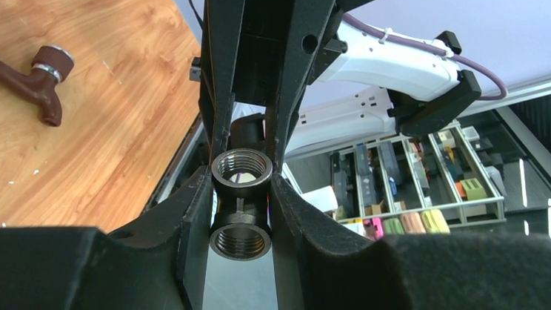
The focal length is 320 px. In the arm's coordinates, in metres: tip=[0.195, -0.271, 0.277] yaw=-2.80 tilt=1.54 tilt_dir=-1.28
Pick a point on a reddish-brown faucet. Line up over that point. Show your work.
Reddish-brown faucet: at (32, 87)
Where the gripper would land: (241, 175)
Error right in the image: about -0.030 m
Error up in the image: about 0.160 m
Image right, in the arm's axes = (cos(yaw), sin(yaw)) = (cos(-2.80), sin(-2.80)) = (-0.942, -0.335)
Image up, in the arm's axes = (-sin(yaw), cos(yaw)) = (0.335, -0.942)
Move = error right * image right + error up * image up = -0.030 * (-0.942, -0.335) + 0.160 * (0.335, -0.942) = (0.082, -0.141) m
New position = tip + move = (0.195, -0.271) + (0.082, -0.141) = (0.277, -0.412) m
Distance to move = sqrt(0.082^2 + (-0.141)^2) = 0.163 m
Lined up before moving (within 0.02 m)? 0.163 >= 0.02, so no
